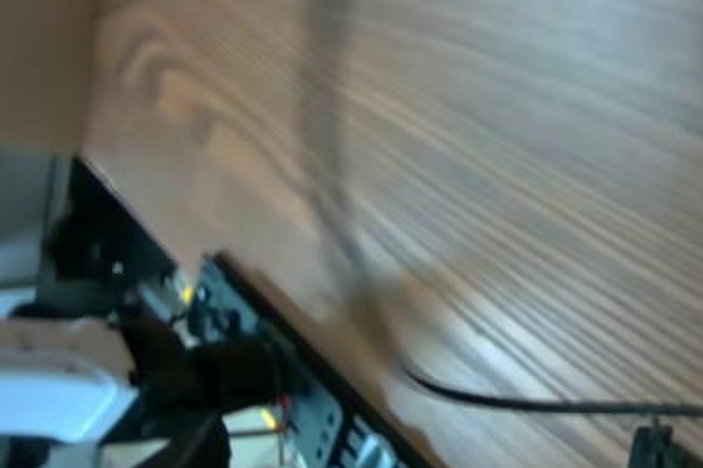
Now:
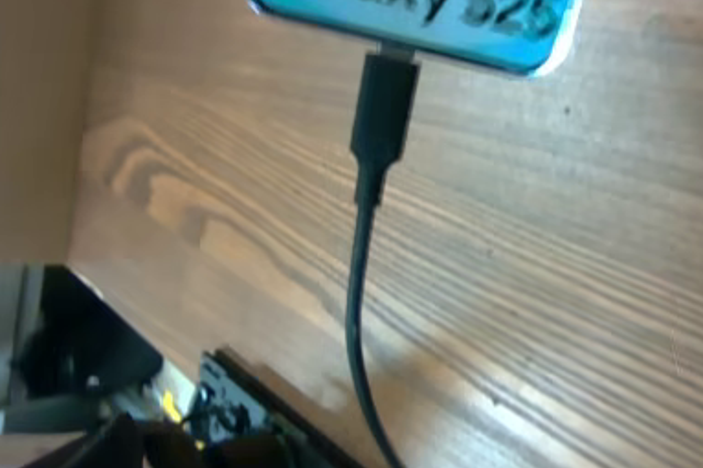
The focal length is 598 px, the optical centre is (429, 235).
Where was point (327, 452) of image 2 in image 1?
[312, 363]
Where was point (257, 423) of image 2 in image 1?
[248, 328]
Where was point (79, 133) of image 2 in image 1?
[96, 19]
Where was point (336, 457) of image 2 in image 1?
[320, 369]
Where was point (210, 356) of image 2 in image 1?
[209, 259]
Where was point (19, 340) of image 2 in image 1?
[48, 223]
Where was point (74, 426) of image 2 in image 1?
[92, 309]
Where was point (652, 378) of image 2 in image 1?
[636, 327]
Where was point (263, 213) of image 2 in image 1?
[268, 119]
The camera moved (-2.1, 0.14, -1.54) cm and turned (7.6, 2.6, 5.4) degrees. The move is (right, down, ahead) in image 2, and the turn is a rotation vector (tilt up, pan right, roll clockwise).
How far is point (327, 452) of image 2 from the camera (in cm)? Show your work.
In image 1: (312, 363)
Lens distortion: small
Without the rotation = (312, 363) rotated by (-7.6, -2.6, -5.4) degrees = (295, 463)
Parallax in x = 295 - 327 = -32 px
Pixels from centre = 295 - 429 = -134 px
Depth = (focal length × move right - pixels from centre × move ahead) / parallax = (598 × (-2.1) - (-134) × (-1.54)) / (-32) = (-1255.8 - 206.36) / (-32) = -1462.16 / (-32) = 45.7 cm
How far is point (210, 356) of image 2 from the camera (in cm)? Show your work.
In image 1: (209, 259)
Lens distortion: small
Without the rotation = (209, 259) rotated by (-7.6, -2.6, -5.4) degrees = (181, 363)
Parallax in x = 181 - 210 = -29 px
Pixels from centre = 181 - 429 = -248 px
Depth = (focal length × move right - pixels from centre × move ahead) / parallax = (598 × (-2.1) - (-248) × (-1.54)) / (-29) = (-1255.8 - 381.92) / (-29) = -1637.72 / (-29) = 56.5 cm
